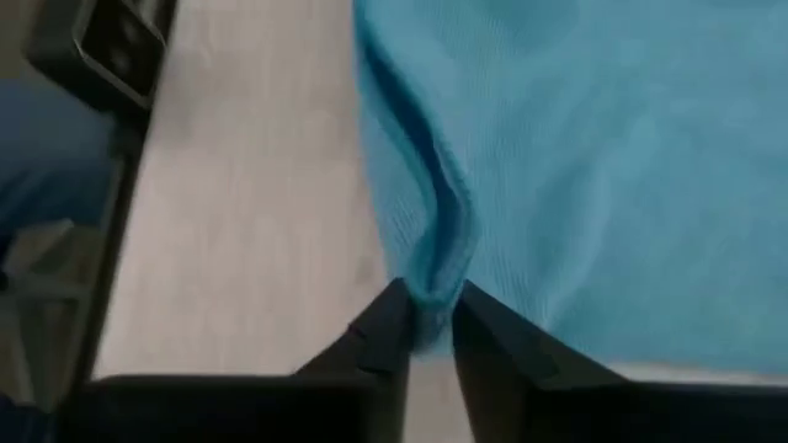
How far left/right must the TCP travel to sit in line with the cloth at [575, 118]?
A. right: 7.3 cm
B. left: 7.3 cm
A. right: 7.3 cm

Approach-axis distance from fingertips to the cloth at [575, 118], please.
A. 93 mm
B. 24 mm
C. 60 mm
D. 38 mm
A. 93 mm

